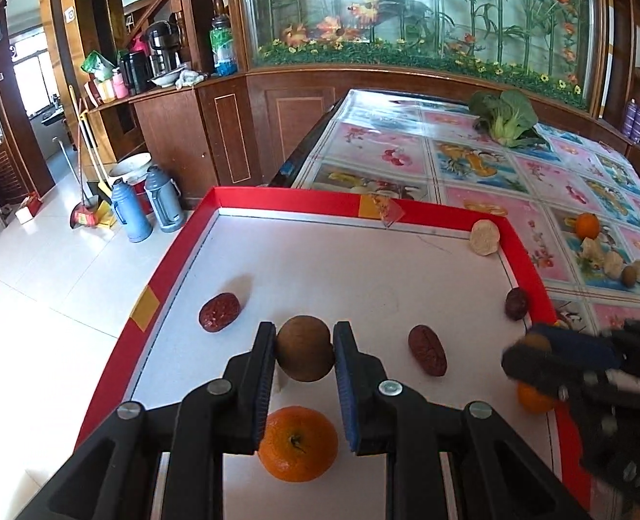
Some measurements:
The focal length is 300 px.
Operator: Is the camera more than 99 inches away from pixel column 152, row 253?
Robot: nope
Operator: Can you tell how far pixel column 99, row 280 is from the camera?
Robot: about 48.9 inches
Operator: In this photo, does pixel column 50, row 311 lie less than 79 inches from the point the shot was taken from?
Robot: yep
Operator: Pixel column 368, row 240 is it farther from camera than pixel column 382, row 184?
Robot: nope
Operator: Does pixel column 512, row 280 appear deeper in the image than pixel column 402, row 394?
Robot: yep
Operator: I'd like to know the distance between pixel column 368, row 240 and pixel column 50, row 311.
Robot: about 67.4 inches
